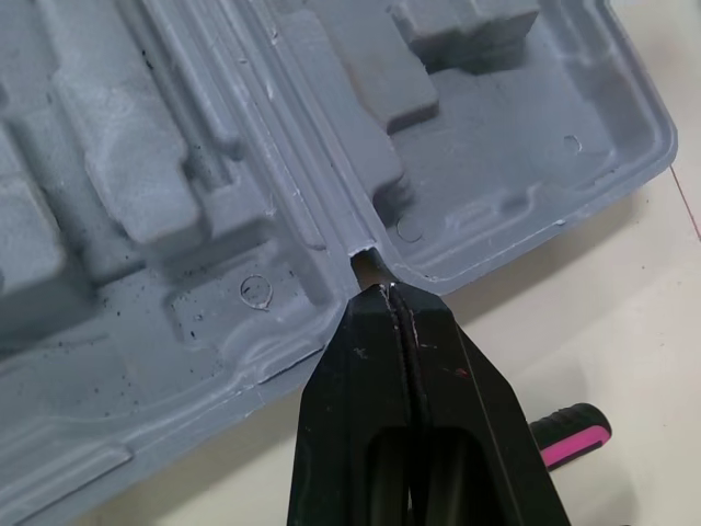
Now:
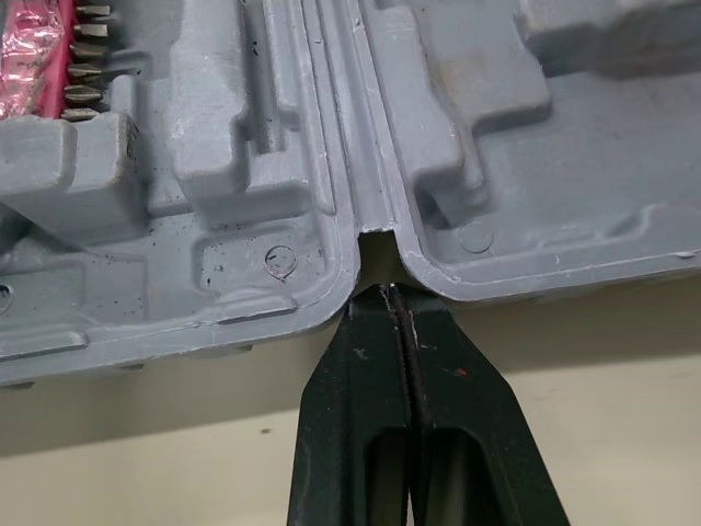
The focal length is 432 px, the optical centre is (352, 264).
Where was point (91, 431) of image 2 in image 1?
out of view
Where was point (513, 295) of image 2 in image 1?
moved
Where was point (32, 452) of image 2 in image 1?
out of view
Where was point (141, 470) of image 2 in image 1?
out of view
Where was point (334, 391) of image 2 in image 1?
on the gripper
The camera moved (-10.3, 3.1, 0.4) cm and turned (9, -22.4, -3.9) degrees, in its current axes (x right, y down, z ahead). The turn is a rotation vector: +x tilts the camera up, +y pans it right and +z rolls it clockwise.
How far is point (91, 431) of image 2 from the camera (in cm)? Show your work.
Same point in image 1: out of view, so can't triangulate
Estimated depth ≈ 9.9 cm
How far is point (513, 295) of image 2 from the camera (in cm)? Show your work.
Same point in image 1: it moved, so can't triangulate
Estimated depth ≈ 8.3 cm
